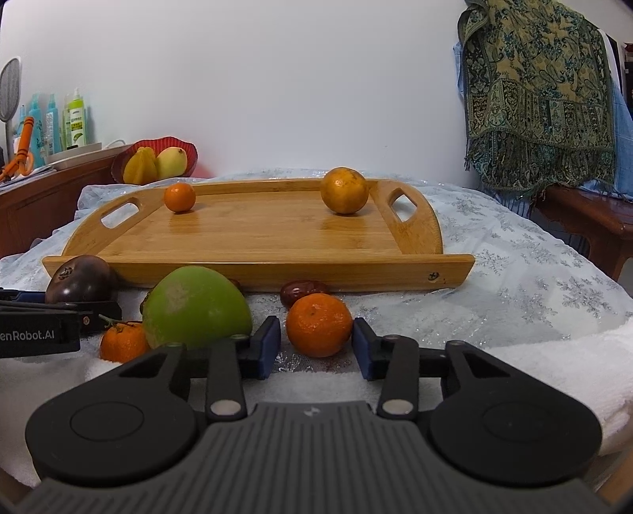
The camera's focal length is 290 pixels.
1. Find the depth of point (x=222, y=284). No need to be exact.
I'd say 13 centimeters.
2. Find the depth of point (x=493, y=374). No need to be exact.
I'd say 7 centimeters.
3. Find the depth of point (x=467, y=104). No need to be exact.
I'd say 61 centimeters.
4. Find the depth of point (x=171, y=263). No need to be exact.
I'd say 19 centimeters.
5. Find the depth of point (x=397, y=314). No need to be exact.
I'd say 18 centimeters.
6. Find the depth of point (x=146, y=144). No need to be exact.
I'd say 65 centimeters.
